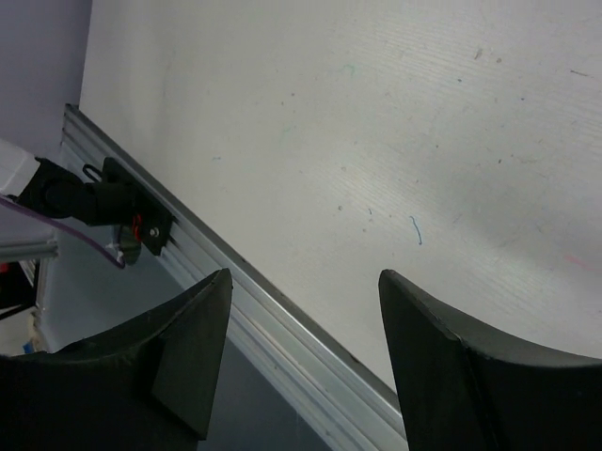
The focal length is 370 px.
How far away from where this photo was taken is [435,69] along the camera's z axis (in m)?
0.28

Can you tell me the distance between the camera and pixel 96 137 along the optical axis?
0.62 metres

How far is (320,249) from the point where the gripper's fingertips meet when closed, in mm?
209

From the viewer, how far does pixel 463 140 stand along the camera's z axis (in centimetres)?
26.8

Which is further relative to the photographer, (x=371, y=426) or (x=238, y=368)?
(x=238, y=368)

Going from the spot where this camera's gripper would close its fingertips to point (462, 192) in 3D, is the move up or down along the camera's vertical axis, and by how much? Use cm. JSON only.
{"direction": "up", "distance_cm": 4.7}

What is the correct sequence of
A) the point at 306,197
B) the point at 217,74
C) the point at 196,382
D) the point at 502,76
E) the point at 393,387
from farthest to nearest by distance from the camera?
the point at 217,74, the point at 306,197, the point at 393,387, the point at 502,76, the point at 196,382

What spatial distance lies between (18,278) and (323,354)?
1.59 metres

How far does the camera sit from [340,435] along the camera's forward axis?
359 mm

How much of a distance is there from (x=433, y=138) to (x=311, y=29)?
0.16m

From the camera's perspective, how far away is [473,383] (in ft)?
0.22

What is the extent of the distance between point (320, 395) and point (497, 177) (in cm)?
26.2

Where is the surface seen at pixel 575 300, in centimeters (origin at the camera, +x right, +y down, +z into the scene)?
(17.2, 4.4, 23.5)

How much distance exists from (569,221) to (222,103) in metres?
0.36

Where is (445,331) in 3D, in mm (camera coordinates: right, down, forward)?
(32, 23, 86)

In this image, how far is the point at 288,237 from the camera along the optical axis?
38.2 centimetres

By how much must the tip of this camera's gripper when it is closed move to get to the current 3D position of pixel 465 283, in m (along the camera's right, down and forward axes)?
(0.119, 0.021, 0.127)

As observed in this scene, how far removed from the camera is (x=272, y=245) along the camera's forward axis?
397 millimetres

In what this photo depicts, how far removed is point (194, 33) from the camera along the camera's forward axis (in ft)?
1.47

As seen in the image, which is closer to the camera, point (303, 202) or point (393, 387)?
point (393, 387)

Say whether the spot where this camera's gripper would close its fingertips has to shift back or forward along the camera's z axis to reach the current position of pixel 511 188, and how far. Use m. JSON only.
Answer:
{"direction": "forward", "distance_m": 0.103}

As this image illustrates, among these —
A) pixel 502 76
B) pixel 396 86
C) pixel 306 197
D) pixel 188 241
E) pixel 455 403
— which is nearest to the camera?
pixel 455 403

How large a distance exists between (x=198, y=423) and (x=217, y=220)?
0.36m

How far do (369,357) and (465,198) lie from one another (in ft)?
0.54

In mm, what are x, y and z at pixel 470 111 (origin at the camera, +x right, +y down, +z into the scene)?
(116, -86, 263)

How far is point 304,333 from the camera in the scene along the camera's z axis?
0.38 meters
